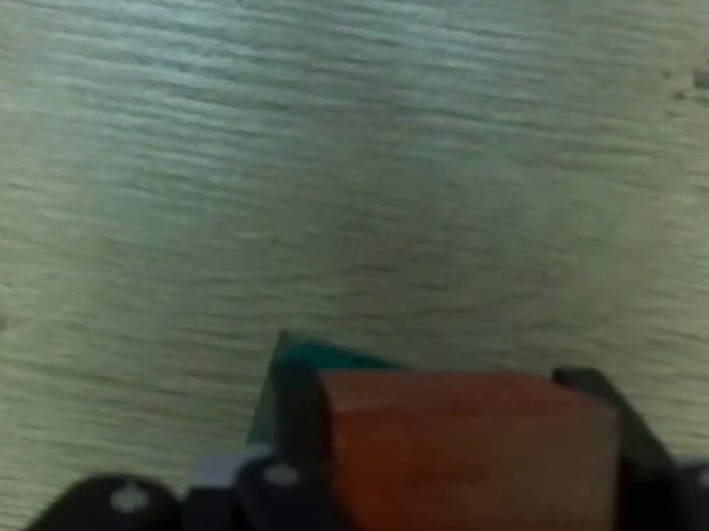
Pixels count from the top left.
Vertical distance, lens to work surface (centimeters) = 25
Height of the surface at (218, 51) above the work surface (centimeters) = 0
